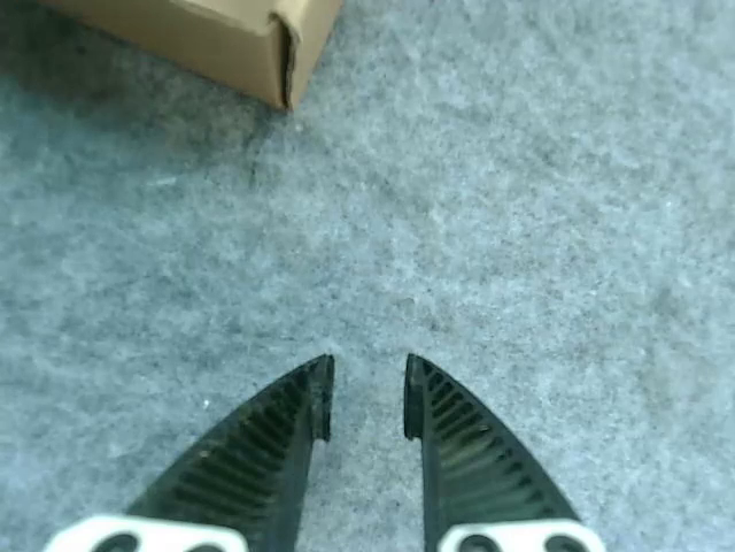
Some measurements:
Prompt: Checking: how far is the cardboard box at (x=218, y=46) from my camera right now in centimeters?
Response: About 11.0 cm

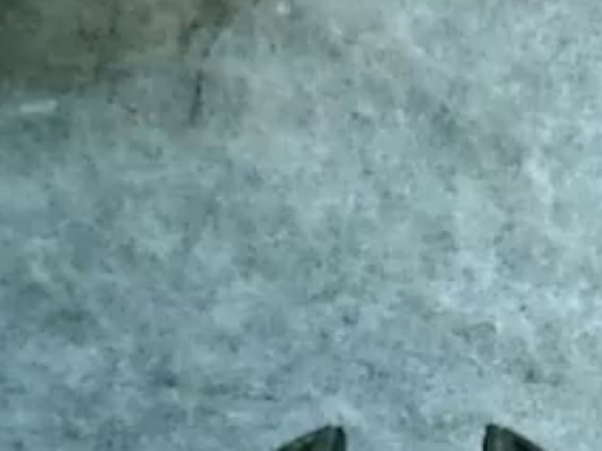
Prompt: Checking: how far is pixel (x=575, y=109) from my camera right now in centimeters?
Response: About 14.0 cm

